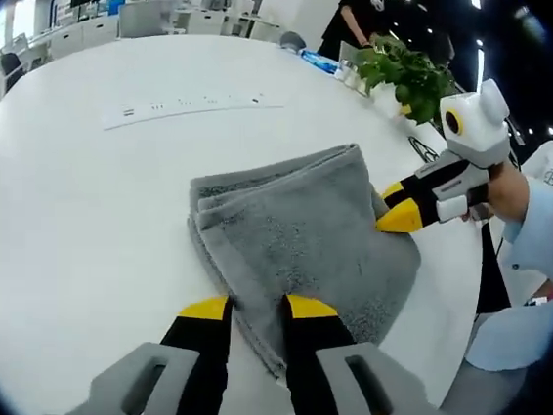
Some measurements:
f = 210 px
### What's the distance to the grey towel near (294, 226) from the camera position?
Close to 135 mm.

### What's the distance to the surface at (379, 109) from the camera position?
Close to 585 mm.

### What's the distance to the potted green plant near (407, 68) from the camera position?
Close to 405 mm.

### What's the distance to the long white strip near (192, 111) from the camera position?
Close to 242 mm.

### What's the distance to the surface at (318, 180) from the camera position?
Close to 155 mm.

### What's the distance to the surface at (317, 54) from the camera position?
Close to 702 mm.

